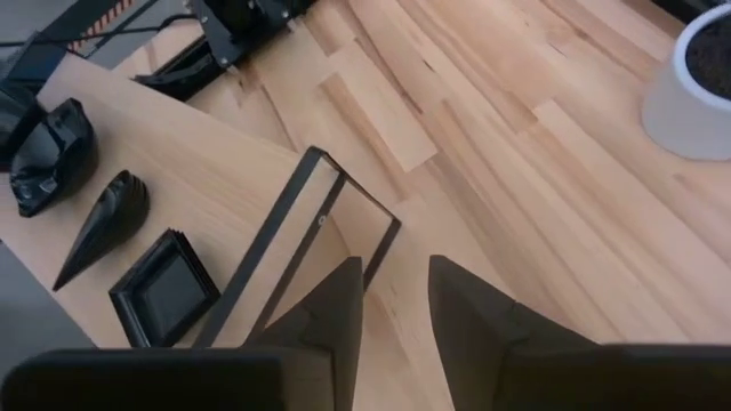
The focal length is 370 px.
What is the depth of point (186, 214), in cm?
28.5
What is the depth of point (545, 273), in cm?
32.2
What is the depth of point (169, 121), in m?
0.327
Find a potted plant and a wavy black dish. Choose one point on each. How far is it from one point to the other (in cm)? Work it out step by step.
Potted plant: pixel (687, 107), depth ≈ 27.2 cm
Wavy black dish: pixel (57, 158), depth ≈ 31.7 cm
Offset across the image ≈ 50.7 cm
Depth offset = 31.7 - 27.2 = 4.5 cm
Total distance = √(offset across the image² + depth offset²) = √(50.7² + 4.5²) = 50.9 cm
